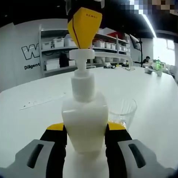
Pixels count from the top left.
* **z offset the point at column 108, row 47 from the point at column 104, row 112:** 272 cm.
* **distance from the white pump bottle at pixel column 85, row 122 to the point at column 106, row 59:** 333 cm.
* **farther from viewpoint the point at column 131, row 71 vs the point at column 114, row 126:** The point at column 131, row 71.
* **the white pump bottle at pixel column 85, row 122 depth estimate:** 8 cm.
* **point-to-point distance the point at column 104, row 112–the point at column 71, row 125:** 4 cm.
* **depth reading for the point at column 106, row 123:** 9 cm.
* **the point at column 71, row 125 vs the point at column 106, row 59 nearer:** The point at column 71, row 125.
